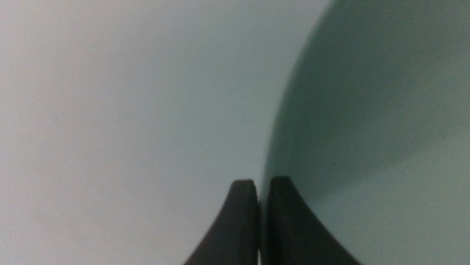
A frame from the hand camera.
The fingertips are 16.1 centimetres off the table.
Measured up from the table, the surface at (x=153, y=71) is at 0.0 centimetres.
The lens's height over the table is 28.2 centimetres.
